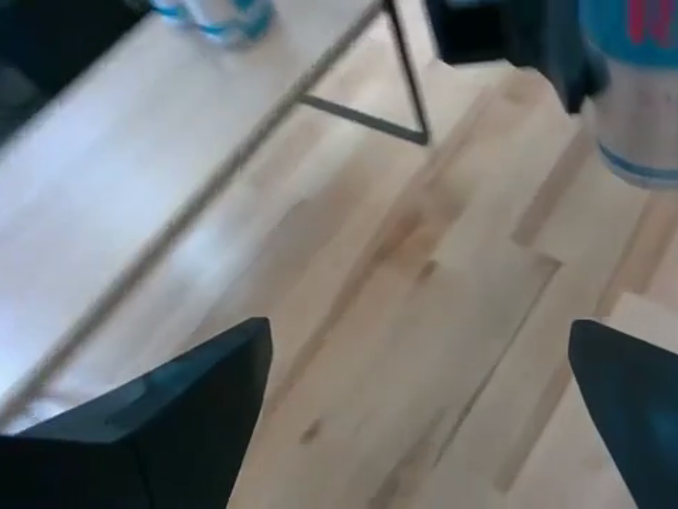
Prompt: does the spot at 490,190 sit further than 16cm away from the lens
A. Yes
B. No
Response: A

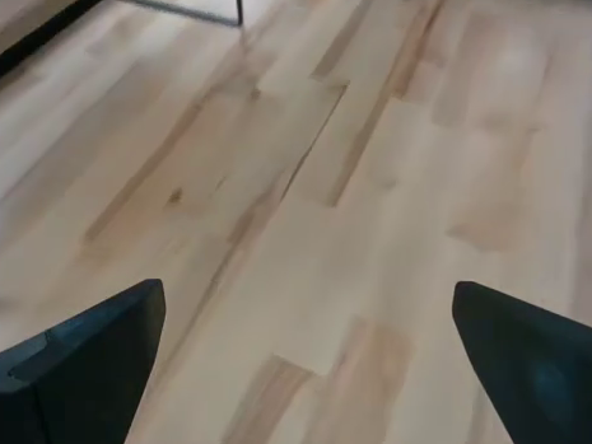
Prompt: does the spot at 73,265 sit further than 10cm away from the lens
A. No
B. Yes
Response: B

